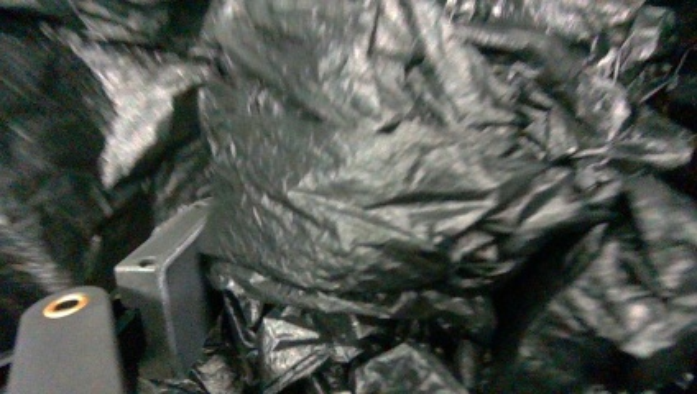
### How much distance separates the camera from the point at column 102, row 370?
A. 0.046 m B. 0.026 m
A. 0.046 m

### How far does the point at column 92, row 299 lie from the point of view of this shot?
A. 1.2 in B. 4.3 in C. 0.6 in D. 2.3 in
D. 2.3 in

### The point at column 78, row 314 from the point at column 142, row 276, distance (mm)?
10 mm

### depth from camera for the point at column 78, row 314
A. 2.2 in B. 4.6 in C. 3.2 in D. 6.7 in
A. 2.2 in

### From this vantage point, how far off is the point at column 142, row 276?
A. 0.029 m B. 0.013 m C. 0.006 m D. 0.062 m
D. 0.062 m

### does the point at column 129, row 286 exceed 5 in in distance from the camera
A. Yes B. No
B. No

